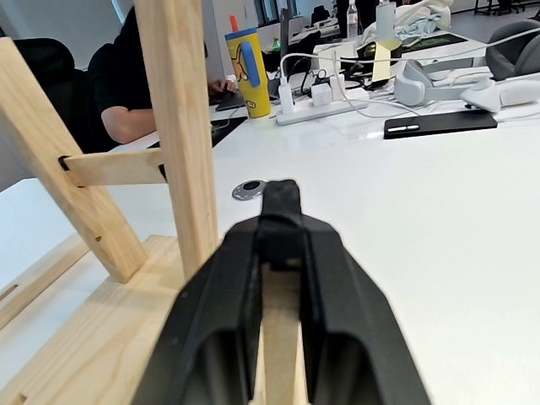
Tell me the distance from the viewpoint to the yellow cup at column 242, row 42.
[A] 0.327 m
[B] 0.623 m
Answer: [B] 0.623 m
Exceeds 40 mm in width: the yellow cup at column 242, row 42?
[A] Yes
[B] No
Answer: [A] Yes
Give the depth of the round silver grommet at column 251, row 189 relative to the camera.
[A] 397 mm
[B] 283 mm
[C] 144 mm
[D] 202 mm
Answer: [A] 397 mm
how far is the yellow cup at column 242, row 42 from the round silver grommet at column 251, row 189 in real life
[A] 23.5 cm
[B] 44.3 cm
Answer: [B] 44.3 cm
